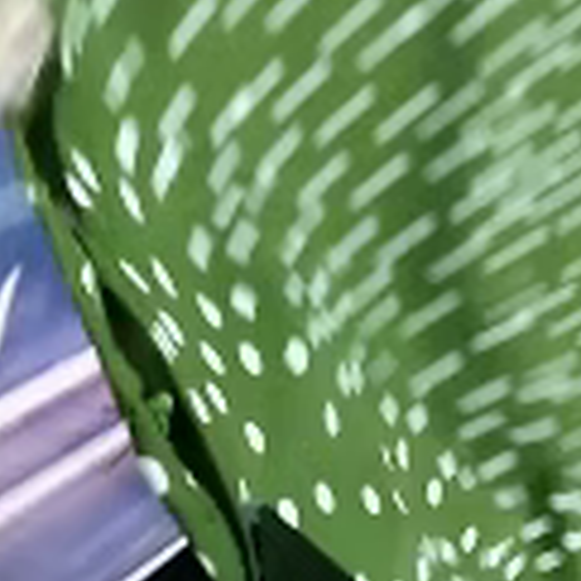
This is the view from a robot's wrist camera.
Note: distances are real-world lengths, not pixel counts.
Query: What distance is there between point (x=112, y=540) and point (x=69, y=352)?
Result: 47 mm
Query: Has point (x=2, y=530) got more than 100 mm of space between it and the camera? (yes/no)
Result: yes
Query: Tell me the distance from the camera to point (x=12, y=564).
Result: 250 mm
Query: Let me know the depth of point (x=69, y=352).
Result: 248 mm
Query: camera to point (x=112, y=540) distance pls
Result: 262 mm
